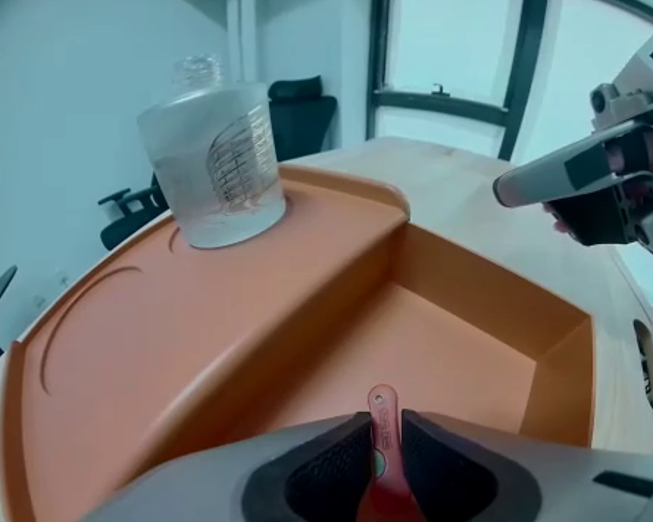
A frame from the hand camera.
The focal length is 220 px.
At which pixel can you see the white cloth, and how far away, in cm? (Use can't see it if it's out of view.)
can't see it
